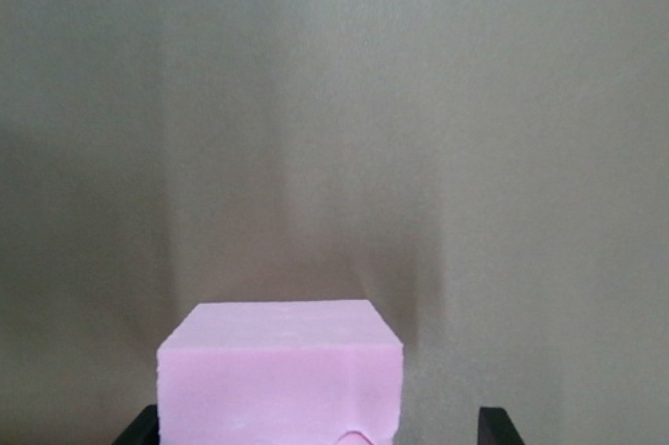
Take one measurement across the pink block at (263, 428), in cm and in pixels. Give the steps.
Real span ≈ 5.4 cm
Endpoints: (160, 428), (396, 428)
Apparent span = 396 - 160 = 236 px
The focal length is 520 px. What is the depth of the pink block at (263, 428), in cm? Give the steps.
Distance from the camera = focal length · real span / apparent span = 520 · 5.4 / 236 = 11.9 cm
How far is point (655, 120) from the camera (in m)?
0.200
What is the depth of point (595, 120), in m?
0.197
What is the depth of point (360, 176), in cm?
18.7
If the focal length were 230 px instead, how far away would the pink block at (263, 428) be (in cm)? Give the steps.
Distance from the camera = focal length · real span / apparent span = 230 · 5.4 / 236 = 5.3 cm
